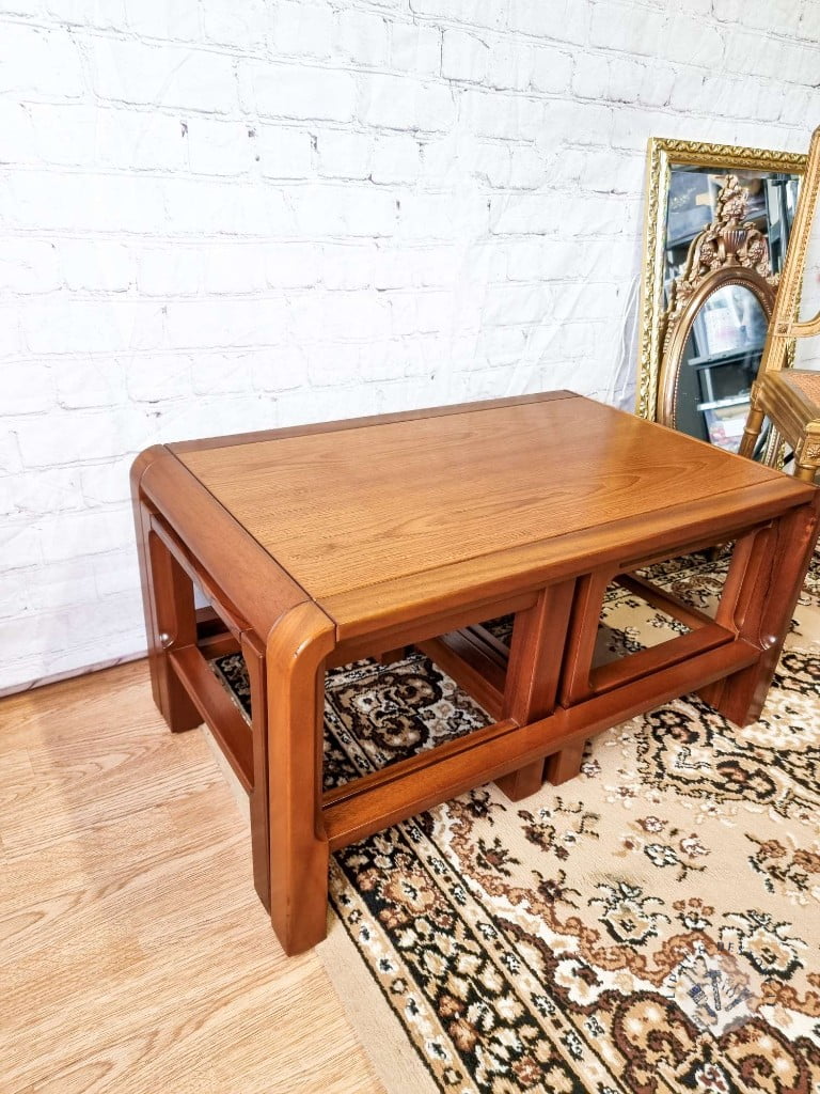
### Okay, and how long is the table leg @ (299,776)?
0.41 metres

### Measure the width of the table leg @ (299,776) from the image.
0.06 metres

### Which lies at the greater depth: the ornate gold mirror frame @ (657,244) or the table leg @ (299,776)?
The ornate gold mirror frame

